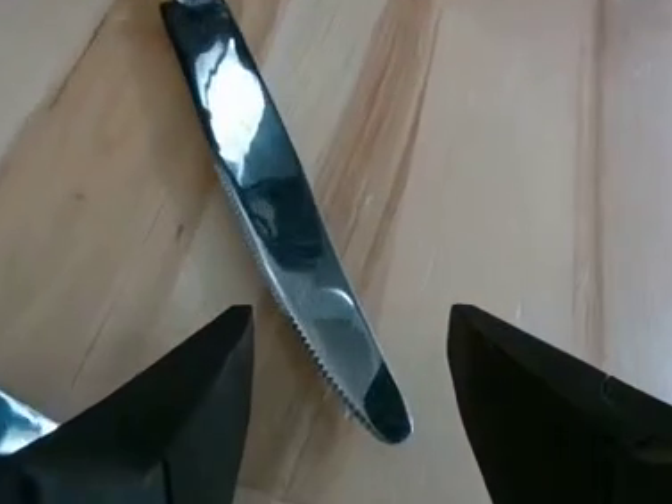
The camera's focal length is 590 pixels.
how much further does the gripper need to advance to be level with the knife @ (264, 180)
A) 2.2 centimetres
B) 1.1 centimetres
A) 2.2 centimetres
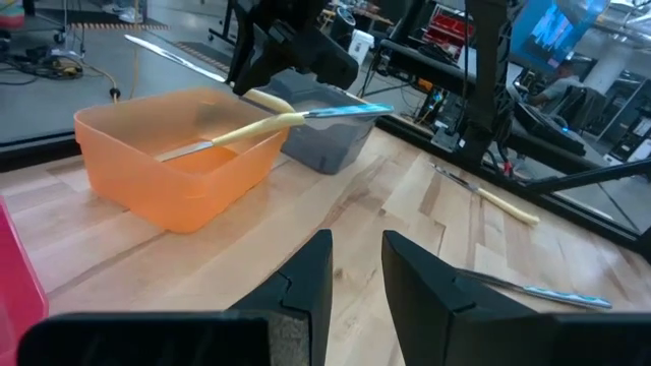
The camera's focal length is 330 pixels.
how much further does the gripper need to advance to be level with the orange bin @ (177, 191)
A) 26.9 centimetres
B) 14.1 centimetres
B) 14.1 centimetres
